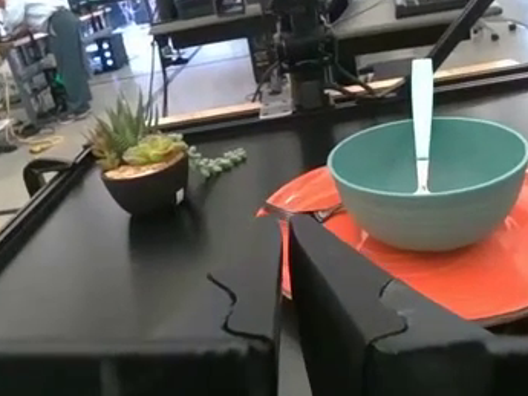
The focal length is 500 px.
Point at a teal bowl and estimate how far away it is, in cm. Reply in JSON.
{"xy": [430, 205], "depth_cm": 32.4}
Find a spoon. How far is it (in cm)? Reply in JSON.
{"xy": [420, 126], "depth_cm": 44.0}
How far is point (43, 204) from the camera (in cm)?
64.6
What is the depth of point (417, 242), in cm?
35.1
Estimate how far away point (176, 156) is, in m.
0.55
